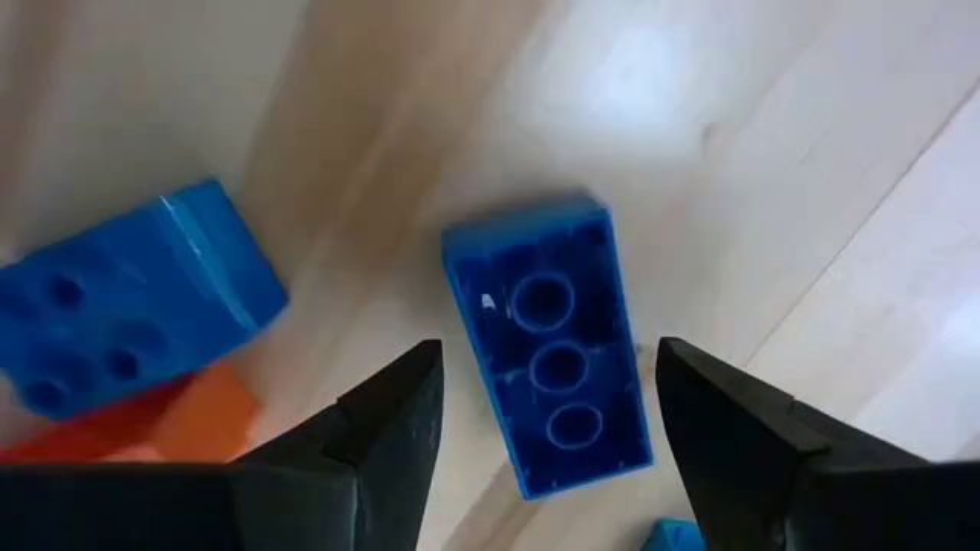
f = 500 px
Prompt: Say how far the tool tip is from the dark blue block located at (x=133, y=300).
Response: The dark blue block located at (x=133, y=300) is 82 mm away.

